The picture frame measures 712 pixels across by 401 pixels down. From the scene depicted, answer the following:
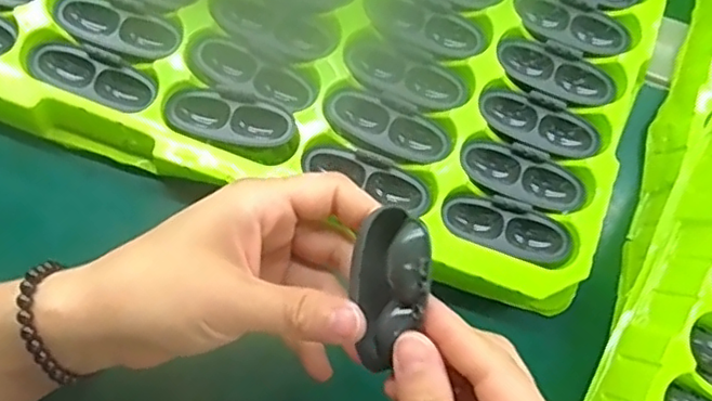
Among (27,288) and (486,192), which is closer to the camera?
(27,288)

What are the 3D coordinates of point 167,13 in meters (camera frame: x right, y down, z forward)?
(-0.101, -0.099, 0.347)

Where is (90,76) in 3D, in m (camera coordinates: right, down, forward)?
(-0.138, -0.064, 0.339)

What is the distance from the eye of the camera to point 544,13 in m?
0.36

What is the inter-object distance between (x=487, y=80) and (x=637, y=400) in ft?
0.56

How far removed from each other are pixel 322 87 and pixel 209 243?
0.411 feet

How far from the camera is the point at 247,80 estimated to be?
1.131 feet

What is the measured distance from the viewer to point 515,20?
35.2cm

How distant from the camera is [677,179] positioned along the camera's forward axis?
34.2cm

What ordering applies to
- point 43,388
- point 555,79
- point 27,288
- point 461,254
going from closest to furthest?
point 27,288 → point 43,388 → point 461,254 → point 555,79

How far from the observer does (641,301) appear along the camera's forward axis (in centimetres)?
32.2

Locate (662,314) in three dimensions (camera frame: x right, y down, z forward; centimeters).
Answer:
(14.5, 5.4, 30.8)

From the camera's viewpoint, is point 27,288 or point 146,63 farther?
point 146,63

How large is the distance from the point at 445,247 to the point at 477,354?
0.10 metres

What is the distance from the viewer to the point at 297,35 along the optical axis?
13.69 inches

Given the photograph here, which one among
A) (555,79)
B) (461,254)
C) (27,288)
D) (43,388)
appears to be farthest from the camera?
(555,79)

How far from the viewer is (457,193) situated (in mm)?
339

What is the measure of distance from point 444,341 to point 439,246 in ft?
0.29

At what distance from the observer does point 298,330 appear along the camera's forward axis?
24.6 centimetres

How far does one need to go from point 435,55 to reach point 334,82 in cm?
5.8

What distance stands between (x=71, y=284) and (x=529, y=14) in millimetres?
271

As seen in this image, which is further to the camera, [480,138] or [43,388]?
[480,138]

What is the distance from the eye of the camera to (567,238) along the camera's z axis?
33.6 centimetres
